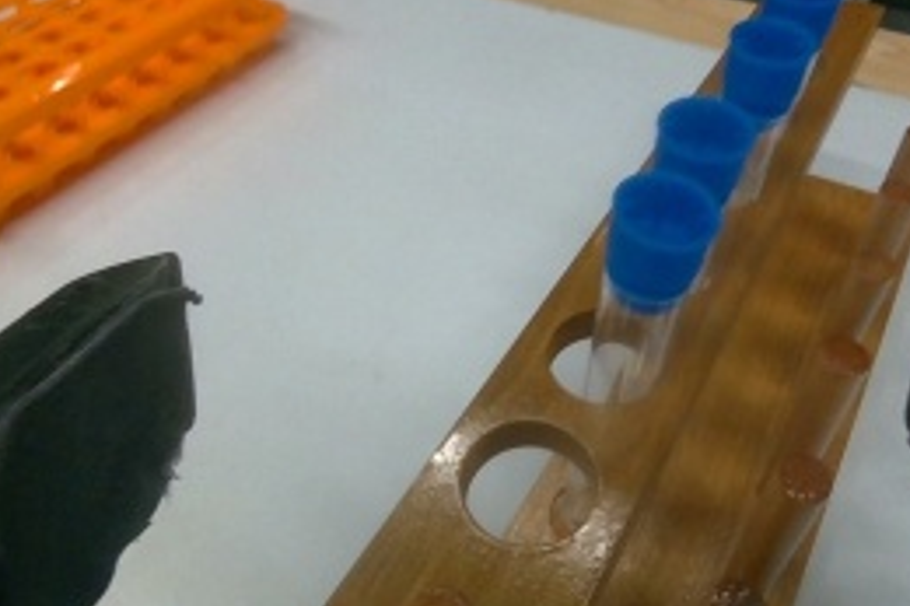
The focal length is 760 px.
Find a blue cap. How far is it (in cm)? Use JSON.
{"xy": [666, 215], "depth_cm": 11.9}
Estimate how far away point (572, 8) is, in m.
0.464
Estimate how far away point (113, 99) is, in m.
0.343
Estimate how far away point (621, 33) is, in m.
0.398
